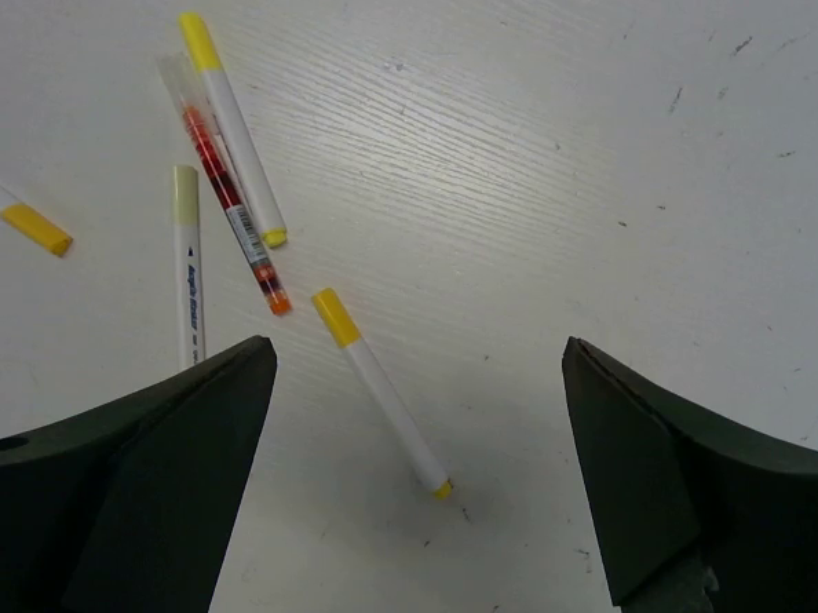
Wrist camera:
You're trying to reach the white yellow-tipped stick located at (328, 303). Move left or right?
Hmm, left.

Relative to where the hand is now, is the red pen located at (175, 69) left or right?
The answer is left.

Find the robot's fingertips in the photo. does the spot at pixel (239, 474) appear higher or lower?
In the photo, the spot at pixel (239, 474) appears lower than the robot's fingertips.

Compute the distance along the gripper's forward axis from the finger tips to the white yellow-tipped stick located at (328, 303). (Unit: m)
About 0.085 m.

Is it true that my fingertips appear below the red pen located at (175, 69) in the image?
Yes.

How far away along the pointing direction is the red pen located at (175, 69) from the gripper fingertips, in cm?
Around 17.8 cm to go.

